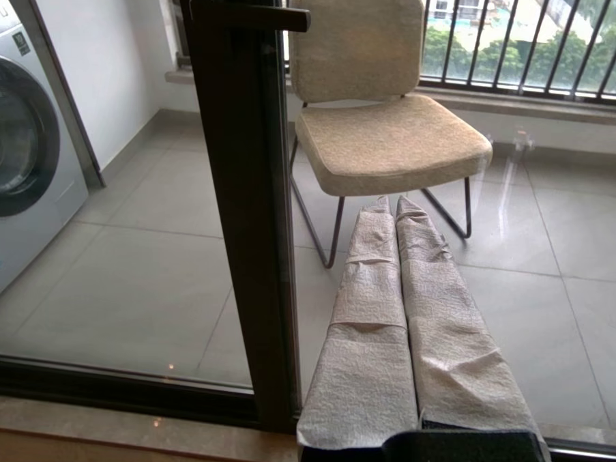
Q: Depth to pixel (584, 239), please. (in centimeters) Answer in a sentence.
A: The distance from the camera to pixel (584, 239) is 168.0 cm.
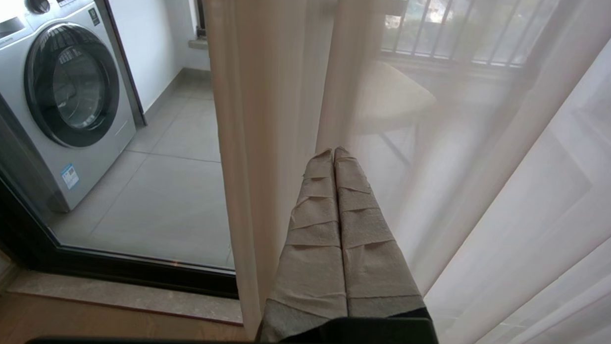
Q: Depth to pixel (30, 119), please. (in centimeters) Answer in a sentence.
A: The distance from the camera to pixel (30, 119) is 111.3 cm.
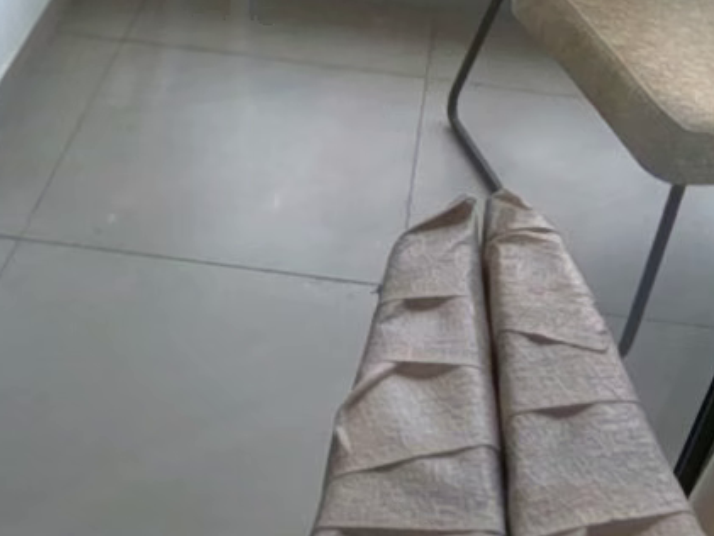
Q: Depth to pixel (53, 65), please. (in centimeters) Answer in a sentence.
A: The distance from the camera to pixel (53, 65) is 202.3 cm.
